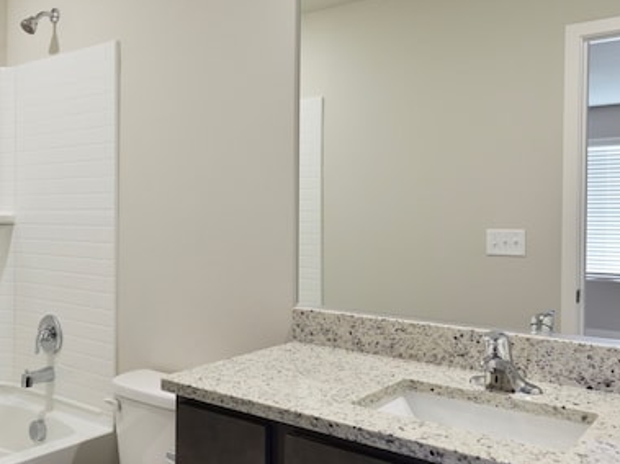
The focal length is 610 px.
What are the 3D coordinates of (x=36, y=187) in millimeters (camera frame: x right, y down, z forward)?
(-1234, -203, 2624)

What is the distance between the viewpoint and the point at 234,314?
79.9 inches

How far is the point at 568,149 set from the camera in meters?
1.47

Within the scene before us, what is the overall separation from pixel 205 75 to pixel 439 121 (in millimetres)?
839

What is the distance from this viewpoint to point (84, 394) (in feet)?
8.07

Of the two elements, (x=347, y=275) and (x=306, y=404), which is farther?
(x=347, y=275)

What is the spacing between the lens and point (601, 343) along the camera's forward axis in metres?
1.45

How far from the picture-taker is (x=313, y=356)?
1668mm

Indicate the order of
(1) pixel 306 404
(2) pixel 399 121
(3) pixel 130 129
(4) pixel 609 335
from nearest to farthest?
(1) pixel 306 404
(4) pixel 609 335
(2) pixel 399 121
(3) pixel 130 129

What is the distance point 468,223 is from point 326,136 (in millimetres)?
498

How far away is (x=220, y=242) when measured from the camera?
6.74ft

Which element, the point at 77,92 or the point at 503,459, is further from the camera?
the point at 77,92

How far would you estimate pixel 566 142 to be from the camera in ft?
4.85

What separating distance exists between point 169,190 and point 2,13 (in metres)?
1.44

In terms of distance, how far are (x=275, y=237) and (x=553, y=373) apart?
85 centimetres

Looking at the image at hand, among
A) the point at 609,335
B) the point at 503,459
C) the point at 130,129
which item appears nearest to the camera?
the point at 503,459

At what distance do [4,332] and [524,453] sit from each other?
247cm

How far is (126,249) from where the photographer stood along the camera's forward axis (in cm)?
232

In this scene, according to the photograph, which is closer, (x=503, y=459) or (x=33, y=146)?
(x=503, y=459)

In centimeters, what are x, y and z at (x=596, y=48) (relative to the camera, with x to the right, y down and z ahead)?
(63, -41, 145)

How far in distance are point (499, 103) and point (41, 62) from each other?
201cm

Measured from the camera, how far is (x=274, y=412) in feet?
4.00

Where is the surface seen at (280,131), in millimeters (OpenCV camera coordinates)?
(-95, -315, 1902)
